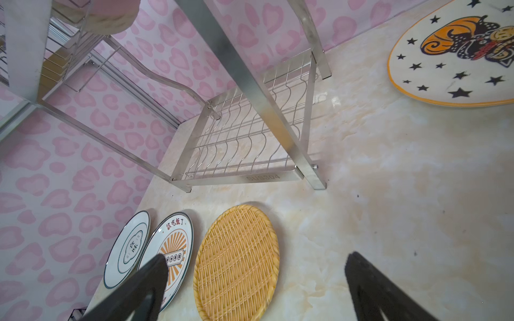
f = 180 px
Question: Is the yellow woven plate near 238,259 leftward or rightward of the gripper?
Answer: left

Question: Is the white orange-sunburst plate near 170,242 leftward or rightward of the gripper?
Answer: left

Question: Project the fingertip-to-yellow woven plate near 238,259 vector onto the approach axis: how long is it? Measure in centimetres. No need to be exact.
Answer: about 14 cm

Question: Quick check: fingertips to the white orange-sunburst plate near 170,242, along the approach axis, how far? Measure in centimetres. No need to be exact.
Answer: about 25 cm

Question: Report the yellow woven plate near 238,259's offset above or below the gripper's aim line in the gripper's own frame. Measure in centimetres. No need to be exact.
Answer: 19 cm down

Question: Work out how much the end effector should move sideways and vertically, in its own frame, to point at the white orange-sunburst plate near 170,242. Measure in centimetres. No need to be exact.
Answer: 21 cm left; 28 cm down

